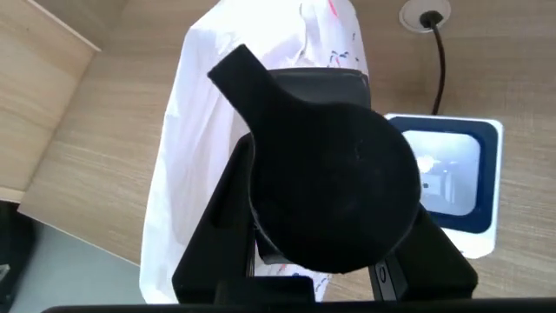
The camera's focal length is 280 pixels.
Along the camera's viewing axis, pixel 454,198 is 22 centimeters out.
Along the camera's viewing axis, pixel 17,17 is 45 centimeters out.
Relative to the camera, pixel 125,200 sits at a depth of 42 centimeters.
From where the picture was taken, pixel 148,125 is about 46 centimeters away.
